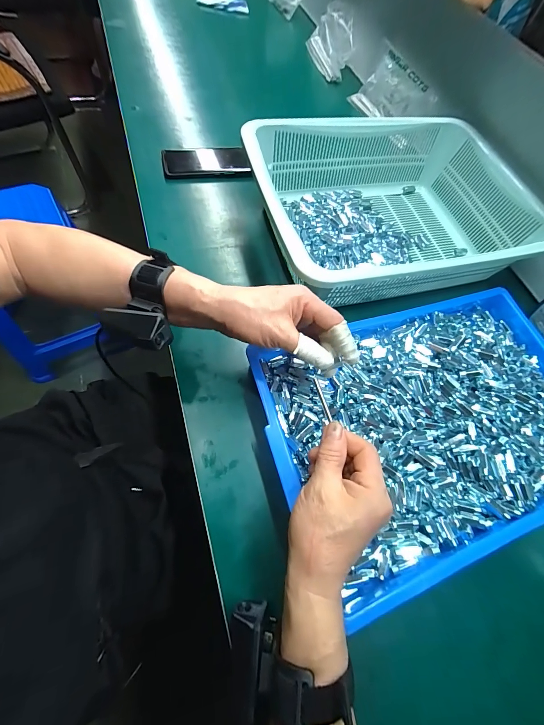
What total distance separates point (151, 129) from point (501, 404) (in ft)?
2.49

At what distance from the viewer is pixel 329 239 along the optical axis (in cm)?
46.9

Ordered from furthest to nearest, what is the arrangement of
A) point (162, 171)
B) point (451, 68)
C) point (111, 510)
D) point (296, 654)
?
point (451, 68) → point (162, 171) → point (111, 510) → point (296, 654)

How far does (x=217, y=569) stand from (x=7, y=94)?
154.5 cm

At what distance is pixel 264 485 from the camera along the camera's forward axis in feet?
1.19

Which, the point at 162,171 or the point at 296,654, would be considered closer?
the point at 296,654

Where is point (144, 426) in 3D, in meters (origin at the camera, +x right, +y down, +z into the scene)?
(-0.188, 0.092, 0.476)

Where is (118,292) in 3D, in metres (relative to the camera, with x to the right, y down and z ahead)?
(-0.152, -0.071, 0.314)

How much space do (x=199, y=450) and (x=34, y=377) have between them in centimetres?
99.9

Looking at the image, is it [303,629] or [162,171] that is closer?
[303,629]

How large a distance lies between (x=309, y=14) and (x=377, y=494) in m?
1.37

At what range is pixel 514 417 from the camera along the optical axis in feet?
1.20

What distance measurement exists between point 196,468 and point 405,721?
0.30 metres

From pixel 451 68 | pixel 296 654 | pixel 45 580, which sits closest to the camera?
pixel 296 654

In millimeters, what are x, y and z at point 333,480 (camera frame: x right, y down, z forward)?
(52, 98, 265)

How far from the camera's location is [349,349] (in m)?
0.31

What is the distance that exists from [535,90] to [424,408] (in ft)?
1.98

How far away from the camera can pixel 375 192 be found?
593 mm

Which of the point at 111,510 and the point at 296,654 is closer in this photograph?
the point at 296,654

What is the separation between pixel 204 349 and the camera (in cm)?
41.7

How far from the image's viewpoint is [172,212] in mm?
517

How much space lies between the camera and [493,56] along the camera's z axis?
0.53 metres

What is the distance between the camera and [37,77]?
1.05 metres
